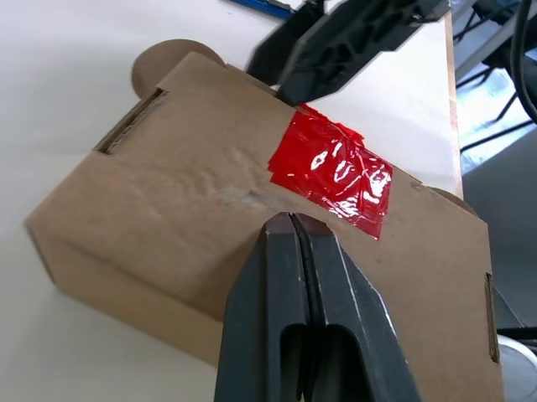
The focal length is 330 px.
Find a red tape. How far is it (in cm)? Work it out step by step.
Pixel: (321, 161)
Edge pixels: (283, 140), (388, 197)
Size in pixels = sqrt((388 - 283)^2 + (197 - 140)^2) = 119 px
True size ≈ 4.7 cm
Distance from the camera = focal length * true size / size in pixels = 330 * 4.7 / 119 = 13.0 cm
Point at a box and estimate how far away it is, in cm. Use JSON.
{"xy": [146, 234], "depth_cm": 8.8}
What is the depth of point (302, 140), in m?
0.13
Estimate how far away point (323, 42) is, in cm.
12.8
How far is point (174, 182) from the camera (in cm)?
9.9
